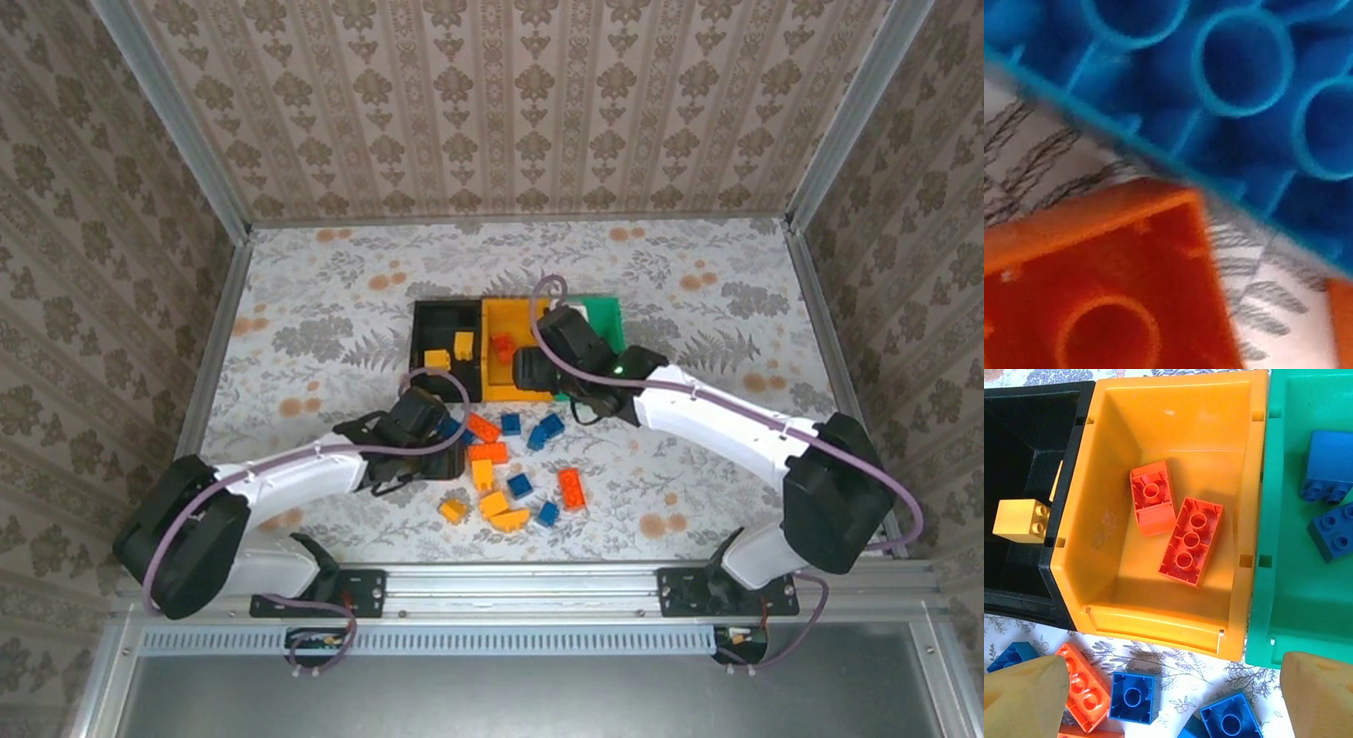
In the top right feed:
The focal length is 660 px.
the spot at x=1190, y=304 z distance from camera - 0.087 meters
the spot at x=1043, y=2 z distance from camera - 0.083 meters
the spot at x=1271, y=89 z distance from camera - 0.084 meters
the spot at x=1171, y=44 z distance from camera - 0.083 meters
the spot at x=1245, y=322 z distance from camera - 0.112 meters
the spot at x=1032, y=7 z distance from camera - 0.083 meters
